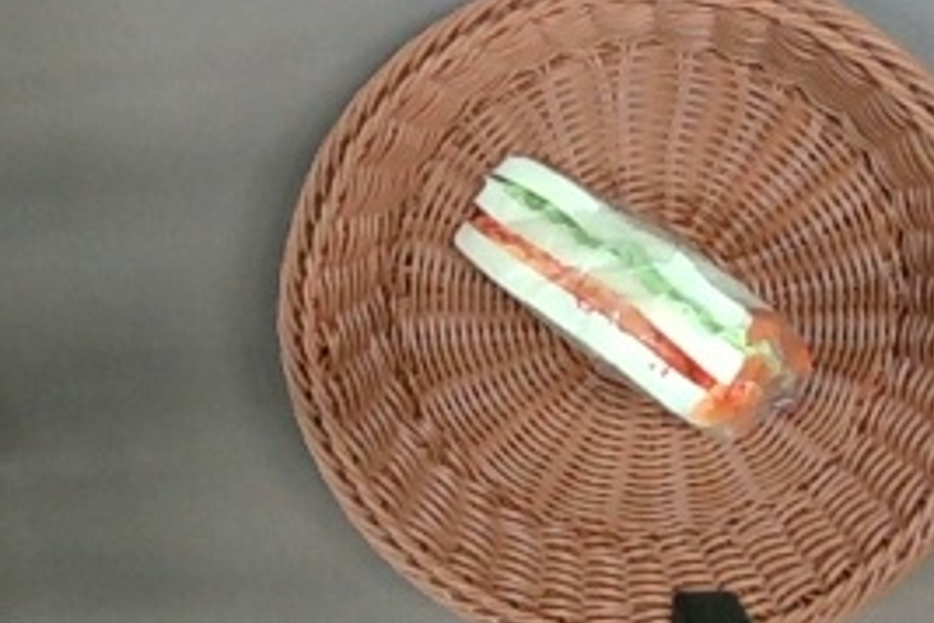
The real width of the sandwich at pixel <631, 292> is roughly 0.053 meters.
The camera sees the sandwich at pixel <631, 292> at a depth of 0.492 meters.
